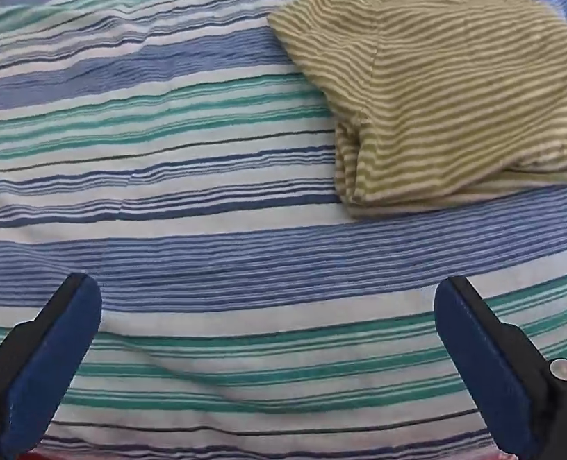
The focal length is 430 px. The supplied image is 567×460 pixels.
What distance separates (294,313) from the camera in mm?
239

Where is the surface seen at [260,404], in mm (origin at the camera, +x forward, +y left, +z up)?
(226, 12, -98)

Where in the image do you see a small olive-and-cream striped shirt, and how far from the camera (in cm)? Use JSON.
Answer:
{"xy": [465, 74], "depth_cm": 29.6}

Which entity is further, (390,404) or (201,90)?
(201,90)

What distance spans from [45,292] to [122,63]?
0.730 feet

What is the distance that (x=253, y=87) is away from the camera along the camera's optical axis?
31.6cm

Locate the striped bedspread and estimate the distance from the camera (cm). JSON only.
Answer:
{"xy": [130, 87], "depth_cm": 33.8}

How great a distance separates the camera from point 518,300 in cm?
22.2

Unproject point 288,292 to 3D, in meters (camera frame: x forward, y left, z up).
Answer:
(0.245, -0.003, -0.036)

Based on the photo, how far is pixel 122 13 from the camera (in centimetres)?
39.2

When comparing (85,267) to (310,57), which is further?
(310,57)

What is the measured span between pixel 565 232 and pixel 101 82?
39.2 cm

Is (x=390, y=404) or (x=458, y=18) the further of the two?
(x=458, y=18)

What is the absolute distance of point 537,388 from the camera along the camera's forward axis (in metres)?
0.070

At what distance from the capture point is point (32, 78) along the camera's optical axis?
36.5 cm

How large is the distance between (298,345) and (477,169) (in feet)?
0.513

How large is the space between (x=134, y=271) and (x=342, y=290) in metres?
0.129

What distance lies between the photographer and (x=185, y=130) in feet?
0.999

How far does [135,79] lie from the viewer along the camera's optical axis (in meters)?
0.342
